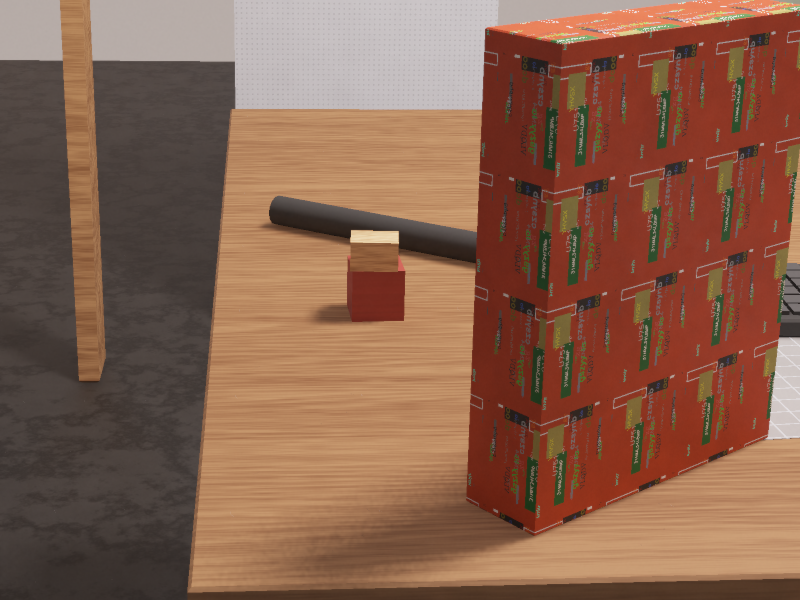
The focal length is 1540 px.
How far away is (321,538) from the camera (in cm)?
79.8

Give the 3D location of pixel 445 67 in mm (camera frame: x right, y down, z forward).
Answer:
(82, -418, 2776)

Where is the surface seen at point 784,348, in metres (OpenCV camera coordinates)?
(0.267, 0.034, 1.072)

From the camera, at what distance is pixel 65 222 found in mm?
3566

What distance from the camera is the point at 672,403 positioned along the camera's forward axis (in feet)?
2.80

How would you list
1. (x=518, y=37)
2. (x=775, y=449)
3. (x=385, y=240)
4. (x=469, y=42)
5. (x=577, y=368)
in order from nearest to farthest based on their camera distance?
(x=518, y=37) → (x=577, y=368) → (x=775, y=449) → (x=385, y=240) → (x=469, y=42)

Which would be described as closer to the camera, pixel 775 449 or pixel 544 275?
pixel 544 275

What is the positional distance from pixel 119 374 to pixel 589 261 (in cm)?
202.3

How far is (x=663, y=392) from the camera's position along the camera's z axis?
84.5cm

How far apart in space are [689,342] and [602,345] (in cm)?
7.4

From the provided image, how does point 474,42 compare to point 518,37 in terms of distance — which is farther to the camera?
point 474,42

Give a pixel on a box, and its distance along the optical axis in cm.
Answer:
(628, 249), 79.1 cm

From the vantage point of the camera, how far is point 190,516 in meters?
2.21

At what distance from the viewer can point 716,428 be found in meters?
0.89

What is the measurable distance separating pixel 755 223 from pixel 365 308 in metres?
0.33

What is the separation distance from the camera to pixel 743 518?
830mm

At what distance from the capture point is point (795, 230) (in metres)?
1.35

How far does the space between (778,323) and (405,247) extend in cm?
42.0
